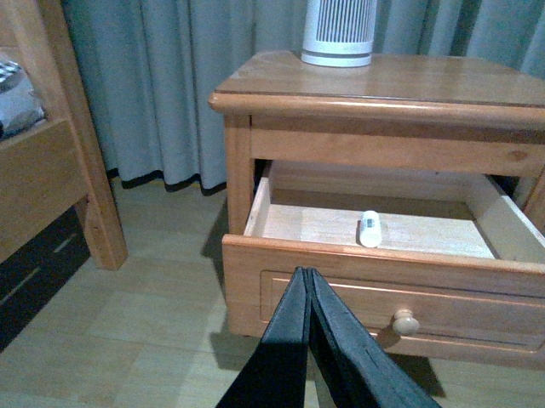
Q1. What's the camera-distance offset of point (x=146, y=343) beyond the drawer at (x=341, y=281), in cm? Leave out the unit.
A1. 32.6

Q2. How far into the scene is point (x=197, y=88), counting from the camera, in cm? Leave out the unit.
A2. 95.9

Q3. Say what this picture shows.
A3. A wooden table with an open drawer holding a small white object stands in a room with blue-grey curtains, with a dark pointed gripper in the foreground.

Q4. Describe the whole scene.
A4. A wooden table stands on a pale floor with its drawer pulled open, and a small white cylindrical object lies inside the drawer. A white cylindrical object with a ridged or slotted side sits on the tabletop, and blue-grey curtains hang behind. Part of another wooden piece of furniture is visible on the left, and a dark pointed gripper reaches in from the bottom.

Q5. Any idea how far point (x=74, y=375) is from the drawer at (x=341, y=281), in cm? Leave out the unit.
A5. 54.7

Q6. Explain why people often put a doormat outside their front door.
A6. It lets people wipe dirt and moisture off their shoes before going inside.

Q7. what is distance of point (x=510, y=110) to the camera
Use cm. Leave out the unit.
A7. 38.5

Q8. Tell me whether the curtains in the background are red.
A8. No, the curtains are a blue-grey colour.

